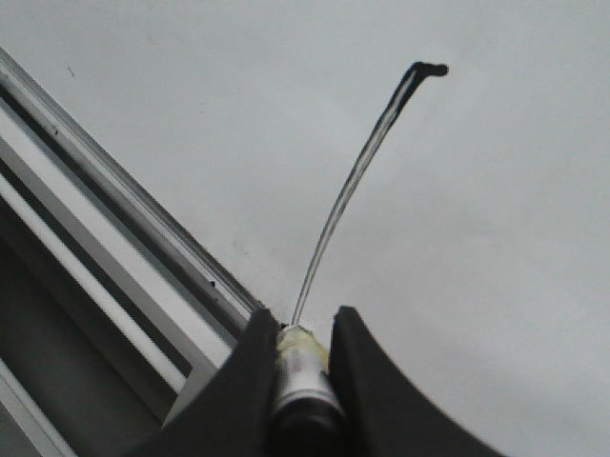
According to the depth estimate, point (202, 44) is 20.6 centimetres from the camera.
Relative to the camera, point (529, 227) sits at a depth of 16.8 centimetres.
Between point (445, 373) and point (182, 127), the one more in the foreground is point (445, 373).
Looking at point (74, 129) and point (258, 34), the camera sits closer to point (258, 34).
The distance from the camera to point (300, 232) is 19.6 centimetres.
